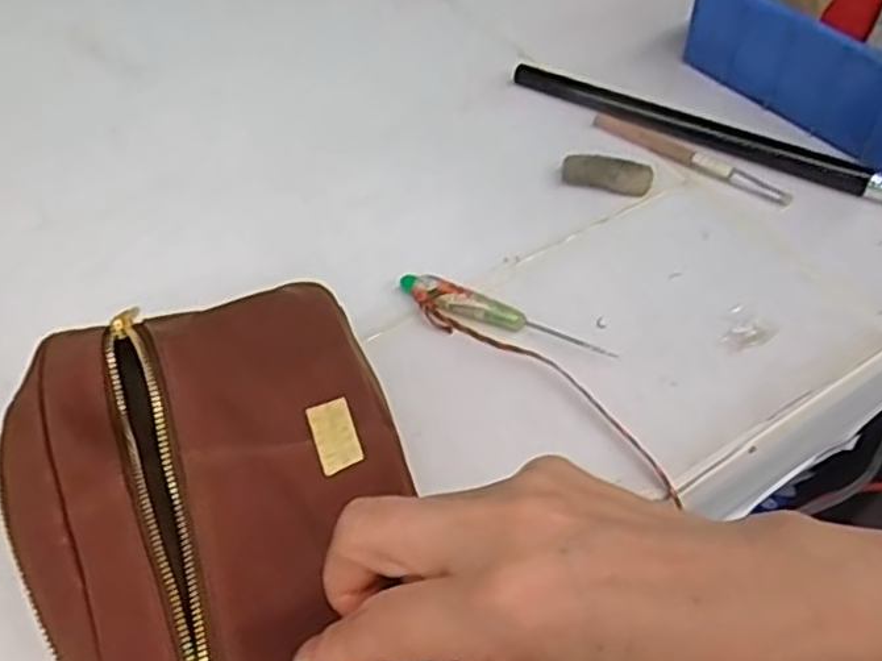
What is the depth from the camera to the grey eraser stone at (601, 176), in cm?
47.2
